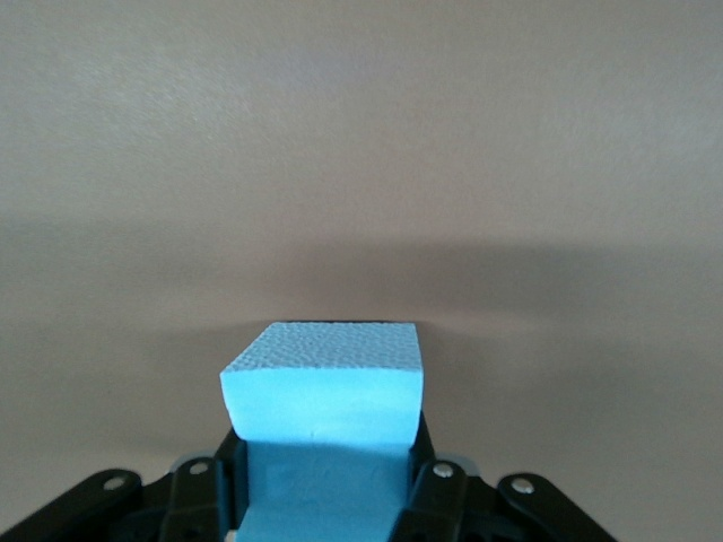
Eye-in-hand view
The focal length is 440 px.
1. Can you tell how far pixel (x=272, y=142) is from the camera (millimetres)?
about 177 millimetres
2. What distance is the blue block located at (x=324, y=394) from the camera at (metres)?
about 0.126 metres
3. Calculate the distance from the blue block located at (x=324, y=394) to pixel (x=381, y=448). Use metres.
about 0.024 metres
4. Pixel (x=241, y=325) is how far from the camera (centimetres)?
about 19.1 centimetres
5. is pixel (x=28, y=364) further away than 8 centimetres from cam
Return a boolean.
true
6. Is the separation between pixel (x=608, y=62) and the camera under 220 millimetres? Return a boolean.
true
